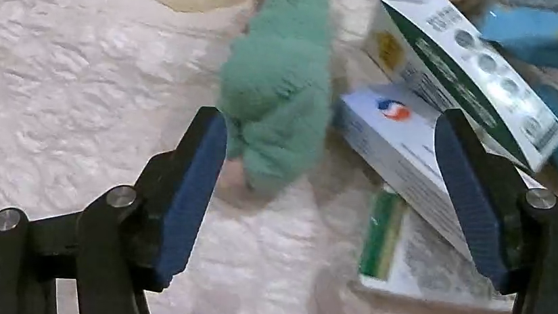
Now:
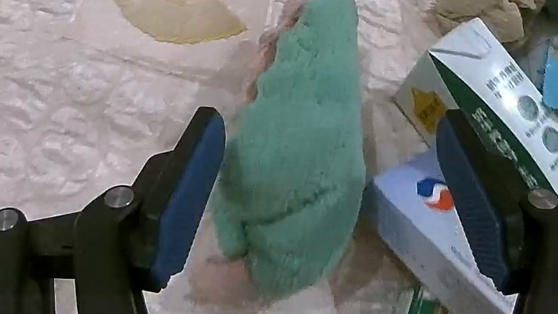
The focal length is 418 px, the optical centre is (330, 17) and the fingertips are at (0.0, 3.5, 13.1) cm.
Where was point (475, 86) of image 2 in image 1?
[417, 22]
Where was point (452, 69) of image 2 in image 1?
[399, 11]
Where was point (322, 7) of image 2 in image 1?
out of view
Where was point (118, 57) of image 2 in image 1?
[144, 23]
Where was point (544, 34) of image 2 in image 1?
out of view
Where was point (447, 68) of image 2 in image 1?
[395, 10]
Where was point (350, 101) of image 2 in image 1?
[323, 46]
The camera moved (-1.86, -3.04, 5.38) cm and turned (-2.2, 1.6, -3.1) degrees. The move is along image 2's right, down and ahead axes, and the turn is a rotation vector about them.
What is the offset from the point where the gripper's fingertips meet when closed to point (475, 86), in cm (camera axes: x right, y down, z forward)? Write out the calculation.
In image 1: (417, 22)
Lens distortion: small
With the camera's turn undone = (417, 22) rotated by (2.2, -1.6, 3.1) degrees = (405, 10)
Parallax in y = 10 - 86 = -76 px
Pixels from centre = 10 - 17 = -7 px
Depth = (focal length · move down - pixels from centre · move ahead) / parallax = (418 · (-3.04) - (-7) · 5.38) / (-76) = (-1270.72 - (-37.66)) / (-76) = -1233.06 / (-76) = 16.2 cm
Right of the camera ≈ 5.9 cm
Down from the camera ≈ 2.8 cm
From the fingertips = (right, down, depth) - fingertips = (5.9, 2.8, 16.2) - (0.0, 3.5, 13.1) = (5.9, -0.7, 3.1) cm
Would the fingertips close on that exact spot? no
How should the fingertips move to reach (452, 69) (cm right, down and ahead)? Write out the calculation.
In image 1: (399, 11)
Lens distortion: small
With the camera's turn undone = (399, 11) rotated by (2.2, -1.6, 3.1) degrees = (388, -2)
Parallax in y = -2 - 69 = -71 px
Pixels from centre = -2 - 17 = -19 px
Depth = (focal length · move down - pixels from centre · move ahead) / parallax = (418 · (-3.04) - (-19) · 5.38) / (-71) = (-1270.72 - (-102.22)) / (-71) = -1168.5 / (-71) = 16.5 cm
Right of the camera ≈ 5.0 cm
Down from the camera ≈ 2.1 cm
From the fingertips = (right, down, depth) - fingertips = (5.0, 2.1, 16.5) - (0.0, 3.5, 13.1) = (5.0, -1.4, 3.4) cm
Would the fingertips close on that exact spot? no
